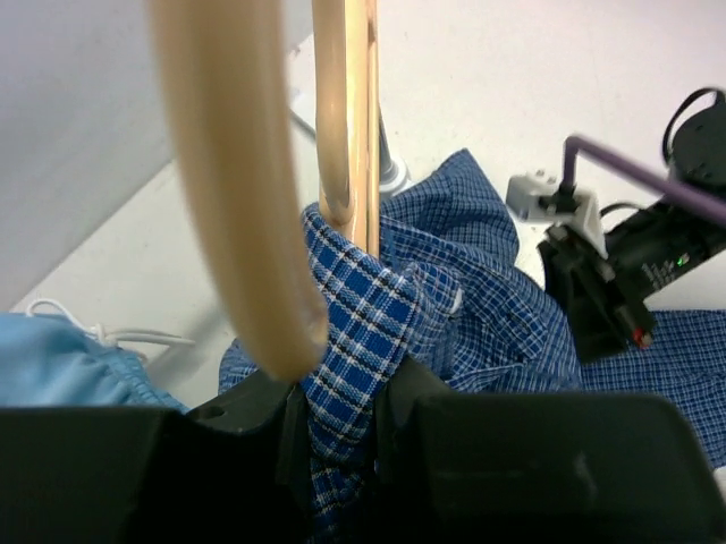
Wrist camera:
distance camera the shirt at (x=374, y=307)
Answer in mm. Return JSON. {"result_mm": 91}
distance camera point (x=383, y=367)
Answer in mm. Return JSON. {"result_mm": 92}
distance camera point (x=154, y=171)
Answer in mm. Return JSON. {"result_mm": 596}
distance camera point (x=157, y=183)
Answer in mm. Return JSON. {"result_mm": 594}
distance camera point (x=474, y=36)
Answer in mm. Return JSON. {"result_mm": 603}
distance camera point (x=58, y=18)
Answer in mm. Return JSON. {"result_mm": 409}
